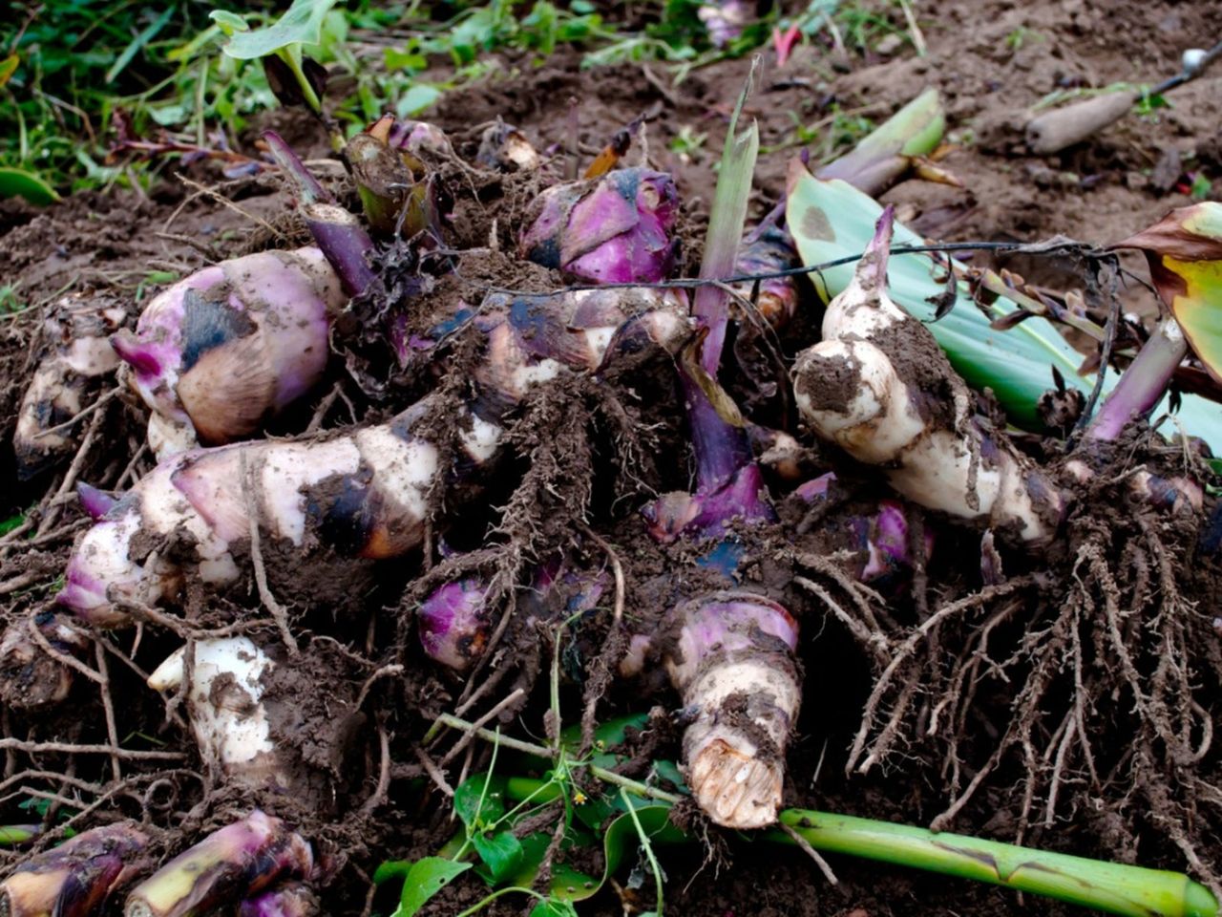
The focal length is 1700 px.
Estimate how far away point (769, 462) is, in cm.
68.2
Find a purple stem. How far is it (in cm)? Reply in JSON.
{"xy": [327, 221], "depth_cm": 69.0}
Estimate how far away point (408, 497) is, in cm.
65.4
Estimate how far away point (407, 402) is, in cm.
68.6
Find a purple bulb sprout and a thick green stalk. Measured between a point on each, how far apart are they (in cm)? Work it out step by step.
Purple bulb sprout: at (231, 345), depth ≈ 67.2 cm
Thick green stalk: at (726, 230), depth ≈ 69.2 cm
Difference in the image plane ≈ 20.3 cm
Depth difference = 69.2 − 67.2 = 2.0 cm
Distance = √(difference in the image plane² + depth difference²) = √(20.3² + 2.0²) = 20.4 cm
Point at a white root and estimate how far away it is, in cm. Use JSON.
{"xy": [916, 411], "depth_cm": 62.9}
